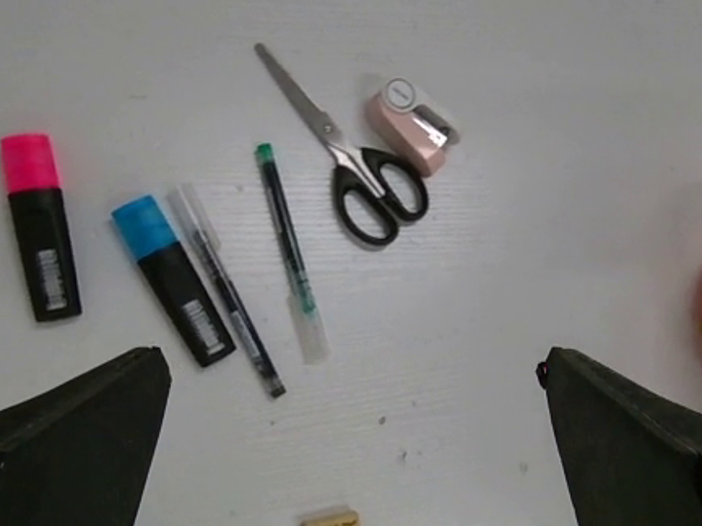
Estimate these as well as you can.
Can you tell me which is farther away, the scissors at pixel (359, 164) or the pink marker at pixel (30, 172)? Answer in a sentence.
Between the pink marker at pixel (30, 172) and the scissors at pixel (359, 164), the one that lies farther from the camera is the scissors.
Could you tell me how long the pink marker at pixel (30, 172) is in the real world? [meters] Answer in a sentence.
End to end, the pink marker at pixel (30, 172) spans about 0.104 meters.
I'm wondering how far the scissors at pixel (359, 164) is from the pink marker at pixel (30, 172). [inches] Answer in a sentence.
Measured point to point, the pink marker at pixel (30, 172) and the scissors at pixel (359, 164) are 7.7 inches apart.
